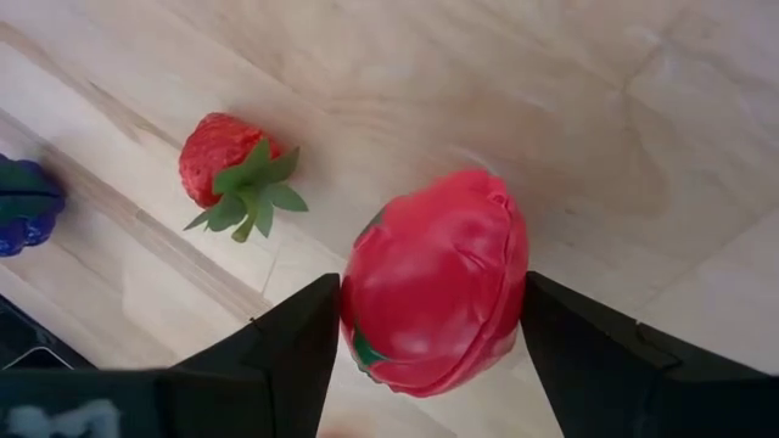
[request] Which direction along each gripper axis, and how far, to get the fingertips on the small strawberry? Measure in centimeters. Round it.
[reply] That's 6 cm to the left, 3 cm up and 2 cm forward.
[request] What distance is the round red toy fruit from the robot's fingertips? Measure in centimeters. Round it.
[reply] About 2 cm.
